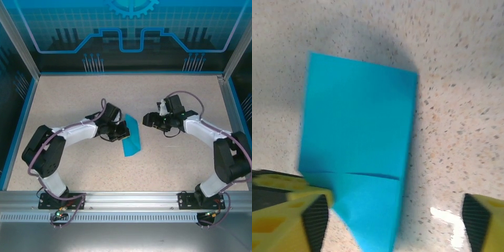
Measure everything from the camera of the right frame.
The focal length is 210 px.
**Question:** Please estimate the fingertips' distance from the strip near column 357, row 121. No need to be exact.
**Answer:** ~11 cm

